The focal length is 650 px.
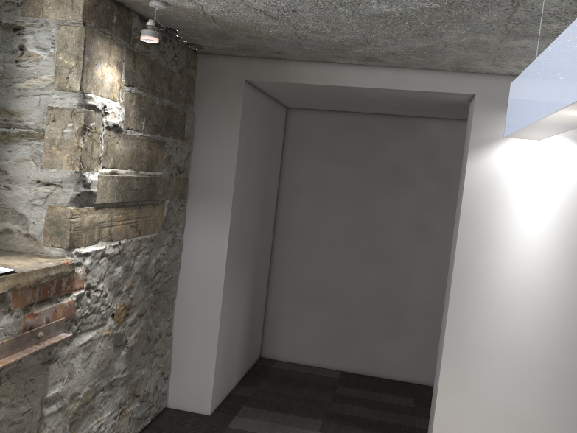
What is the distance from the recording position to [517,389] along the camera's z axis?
11.8 ft

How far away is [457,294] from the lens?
3640mm

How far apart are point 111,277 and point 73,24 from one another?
1.13m

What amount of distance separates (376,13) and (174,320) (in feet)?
7.39

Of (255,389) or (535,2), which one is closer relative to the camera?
(535,2)

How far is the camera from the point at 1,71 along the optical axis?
8.42 ft

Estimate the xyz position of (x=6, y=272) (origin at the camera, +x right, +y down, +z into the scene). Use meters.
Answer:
(-0.93, 0.18, 2.13)

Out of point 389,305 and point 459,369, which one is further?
point 389,305

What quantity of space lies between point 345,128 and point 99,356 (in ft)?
9.26

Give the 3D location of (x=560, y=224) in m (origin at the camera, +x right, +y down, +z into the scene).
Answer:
(1.44, 0.04, 3.53)

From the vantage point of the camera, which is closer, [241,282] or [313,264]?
[241,282]

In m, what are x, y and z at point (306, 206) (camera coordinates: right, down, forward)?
(0.14, -0.08, 5.15)

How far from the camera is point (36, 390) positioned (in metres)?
2.45

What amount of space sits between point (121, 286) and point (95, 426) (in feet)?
2.13

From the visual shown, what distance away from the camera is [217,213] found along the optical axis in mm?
3862

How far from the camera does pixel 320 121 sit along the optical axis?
201 inches

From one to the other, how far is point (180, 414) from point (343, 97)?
221 centimetres

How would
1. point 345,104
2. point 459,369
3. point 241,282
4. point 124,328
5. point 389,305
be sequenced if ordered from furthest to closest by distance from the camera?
point 389,305 > point 345,104 > point 241,282 > point 459,369 > point 124,328

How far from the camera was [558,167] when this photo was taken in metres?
3.52

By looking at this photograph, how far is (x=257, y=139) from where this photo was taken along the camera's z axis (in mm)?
4282

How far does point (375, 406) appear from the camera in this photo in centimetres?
443

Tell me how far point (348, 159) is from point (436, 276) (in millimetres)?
1113

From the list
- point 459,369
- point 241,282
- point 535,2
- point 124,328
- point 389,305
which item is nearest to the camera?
point 535,2
